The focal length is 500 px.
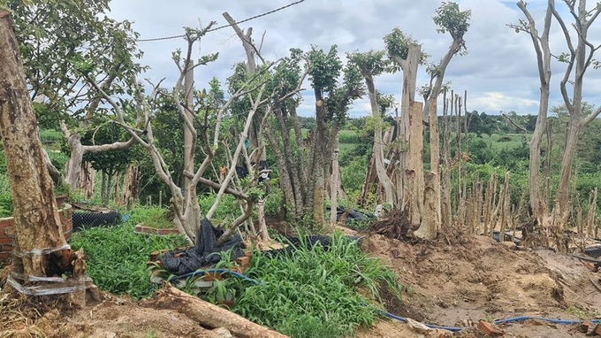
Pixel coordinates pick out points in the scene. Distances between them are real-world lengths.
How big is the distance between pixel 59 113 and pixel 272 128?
3.10 m

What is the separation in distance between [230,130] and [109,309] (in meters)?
5.60

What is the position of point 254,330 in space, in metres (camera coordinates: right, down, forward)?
(-0.31, 1.08, 3.36)

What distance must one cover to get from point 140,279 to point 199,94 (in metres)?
1.96

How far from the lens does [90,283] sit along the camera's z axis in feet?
11.2

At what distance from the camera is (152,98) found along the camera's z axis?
18.1 ft

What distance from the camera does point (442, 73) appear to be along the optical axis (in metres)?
10.5

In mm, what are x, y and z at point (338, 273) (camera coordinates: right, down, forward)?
(403, 1098, 5254)

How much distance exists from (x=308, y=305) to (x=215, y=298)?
83 centimetres

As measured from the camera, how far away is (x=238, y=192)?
192 inches

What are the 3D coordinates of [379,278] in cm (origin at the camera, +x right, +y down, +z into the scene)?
(89, 122, 562)

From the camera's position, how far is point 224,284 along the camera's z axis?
4.42 metres

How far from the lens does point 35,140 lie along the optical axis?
132 inches

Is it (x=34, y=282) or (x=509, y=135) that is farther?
(x=509, y=135)

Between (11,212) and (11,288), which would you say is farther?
(11,212)

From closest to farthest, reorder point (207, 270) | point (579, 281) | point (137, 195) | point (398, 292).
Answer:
1. point (207, 270)
2. point (398, 292)
3. point (579, 281)
4. point (137, 195)

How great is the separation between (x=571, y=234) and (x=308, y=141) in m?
5.51

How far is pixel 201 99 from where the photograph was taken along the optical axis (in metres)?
6.04

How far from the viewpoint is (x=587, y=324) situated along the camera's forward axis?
4863 millimetres

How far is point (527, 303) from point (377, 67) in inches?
187

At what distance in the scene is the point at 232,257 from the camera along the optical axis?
478 cm

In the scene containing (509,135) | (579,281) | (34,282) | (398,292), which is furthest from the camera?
(509,135)
